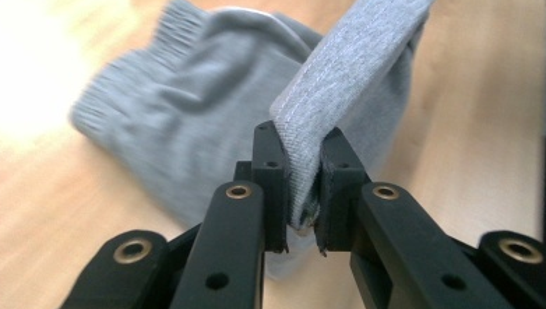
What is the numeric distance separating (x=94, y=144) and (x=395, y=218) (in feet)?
0.85

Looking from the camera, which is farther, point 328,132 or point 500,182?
point 500,182

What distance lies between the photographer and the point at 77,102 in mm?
256

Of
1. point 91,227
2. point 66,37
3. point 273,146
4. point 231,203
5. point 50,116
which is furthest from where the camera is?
point 66,37

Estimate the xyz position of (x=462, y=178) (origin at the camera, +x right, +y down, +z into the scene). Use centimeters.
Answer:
(15.5, 1.9, 24.5)

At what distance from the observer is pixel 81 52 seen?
0.31 metres

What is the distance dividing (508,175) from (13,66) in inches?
18.39

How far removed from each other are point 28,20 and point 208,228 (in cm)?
40.8

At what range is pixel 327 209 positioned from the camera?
0.280ft

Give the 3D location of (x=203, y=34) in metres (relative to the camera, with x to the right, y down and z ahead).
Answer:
(-0.063, -0.109, 0.273)

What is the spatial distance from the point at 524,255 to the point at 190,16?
0.973 ft

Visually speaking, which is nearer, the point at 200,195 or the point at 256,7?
the point at 200,195

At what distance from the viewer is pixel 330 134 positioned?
10.2 centimetres

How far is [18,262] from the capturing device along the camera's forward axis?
20.7cm

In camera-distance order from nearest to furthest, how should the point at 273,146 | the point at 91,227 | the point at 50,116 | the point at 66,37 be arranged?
the point at 273,146 → the point at 91,227 → the point at 50,116 → the point at 66,37

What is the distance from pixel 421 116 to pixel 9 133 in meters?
0.36

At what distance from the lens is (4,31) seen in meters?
0.33

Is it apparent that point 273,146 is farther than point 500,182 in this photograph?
No

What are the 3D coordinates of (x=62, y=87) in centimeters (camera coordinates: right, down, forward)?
(-20.0, -6.4, 28.6)

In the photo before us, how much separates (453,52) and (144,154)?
12.65 inches

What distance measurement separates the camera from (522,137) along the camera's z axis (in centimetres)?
26.5

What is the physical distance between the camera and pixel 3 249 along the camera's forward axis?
211 millimetres

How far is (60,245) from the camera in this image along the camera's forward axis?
0.698 feet
